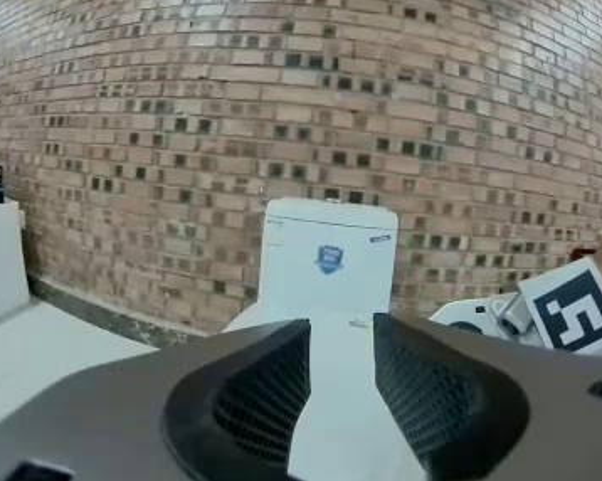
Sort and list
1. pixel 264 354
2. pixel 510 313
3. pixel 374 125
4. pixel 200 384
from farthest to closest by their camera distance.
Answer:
1. pixel 374 125
2. pixel 510 313
3. pixel 264 354
4. pixel 200 384

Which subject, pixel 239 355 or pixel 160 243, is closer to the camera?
pixel 239 355

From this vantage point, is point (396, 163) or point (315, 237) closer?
point (315, 237)

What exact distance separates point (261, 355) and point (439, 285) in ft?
3.003

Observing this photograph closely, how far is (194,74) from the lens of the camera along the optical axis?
0.740 m

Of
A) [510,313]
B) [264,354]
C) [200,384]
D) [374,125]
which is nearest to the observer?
[200,384]

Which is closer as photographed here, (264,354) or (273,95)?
(264,354)

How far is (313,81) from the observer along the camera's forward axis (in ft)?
2.313

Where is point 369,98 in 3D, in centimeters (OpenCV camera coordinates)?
(20.9, -44.8, 69.8)

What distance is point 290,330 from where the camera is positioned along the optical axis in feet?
0.353

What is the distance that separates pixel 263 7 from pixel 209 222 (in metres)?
0.773

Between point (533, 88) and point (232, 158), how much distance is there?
1.152 meters

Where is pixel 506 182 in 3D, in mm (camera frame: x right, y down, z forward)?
(733, -183, 712)

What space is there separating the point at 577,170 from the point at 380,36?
3.232 feet

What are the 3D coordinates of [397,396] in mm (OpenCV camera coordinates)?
(35, 62, 89)

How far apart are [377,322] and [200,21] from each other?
1.069m

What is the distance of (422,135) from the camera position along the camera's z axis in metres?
0.709

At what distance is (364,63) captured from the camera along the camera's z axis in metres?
0.669

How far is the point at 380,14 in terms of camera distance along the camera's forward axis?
612mm

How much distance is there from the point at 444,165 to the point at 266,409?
0.857 metres

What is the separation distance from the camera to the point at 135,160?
2.763ft

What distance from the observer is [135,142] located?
0.825 metres

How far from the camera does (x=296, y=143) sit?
0.764 metres
